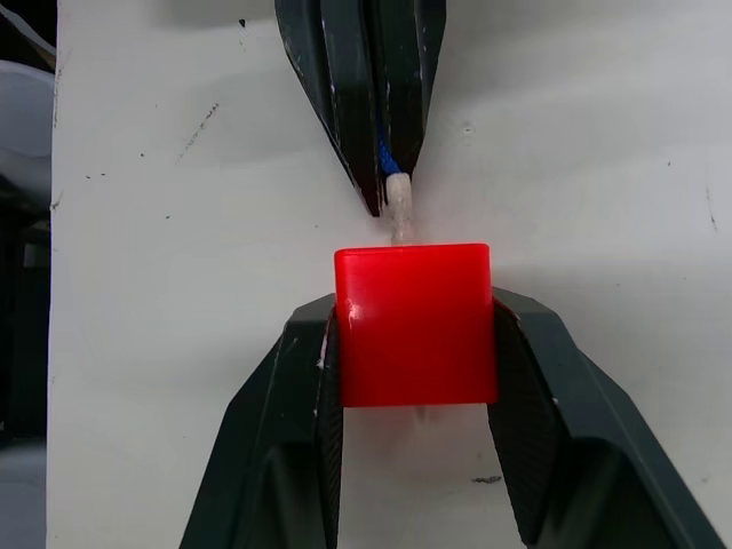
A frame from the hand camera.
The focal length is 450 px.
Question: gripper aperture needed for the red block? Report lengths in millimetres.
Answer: 28

